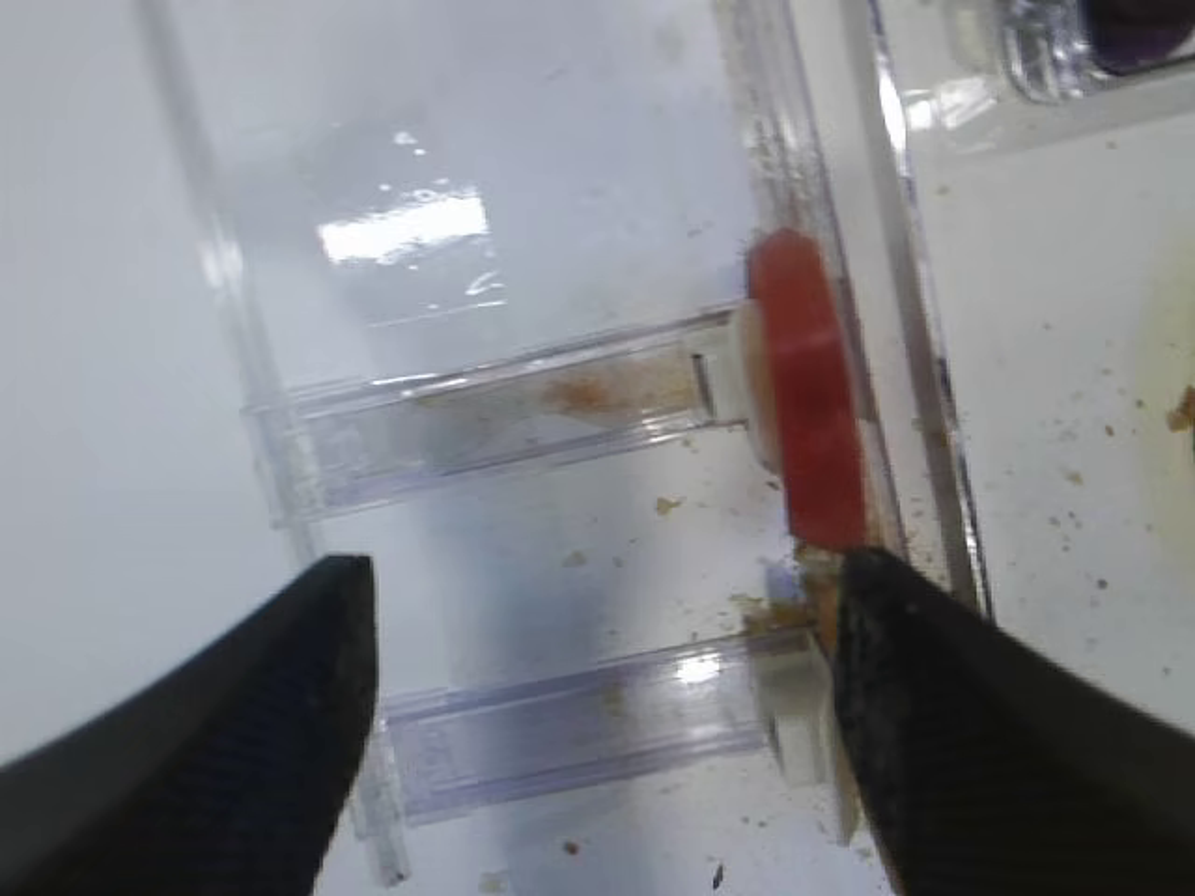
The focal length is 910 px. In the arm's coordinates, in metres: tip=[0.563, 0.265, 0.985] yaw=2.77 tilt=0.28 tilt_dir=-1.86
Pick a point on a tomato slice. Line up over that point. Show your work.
Tomato slice: pixel (787, 275)
Where the gripper would land: (611, 446)
Gap right in the picture ≈ 0.041 m
Gap up in the picture ≈ 0.049 m
Picture right, in the arm's axes = (cos(yaw), sin(yaw)) = (cos(2.77), sin(2.77)) = (-0.932, 0.363)
Picture up, in the arm's axes = (-sin(yaw), cos(yaw)) = (-0.363, -0.932)
Move = gap right * picture right + gap up * picture up = 0.041 * (-0.932, 0.363) + 0.049 * (-0.363, -0.932) = (-0.056, -0.031) m
Goal = tip + move = (0.563, 0.265) + (-0.056, -0.031) = (0.507, 0.234) m
Length of the move = sqrt((-0.056)^2 + (-0.031)^2) = 0.064 m
Lined up already (within 0.02 m)? 0.064 >= 0.02, so no
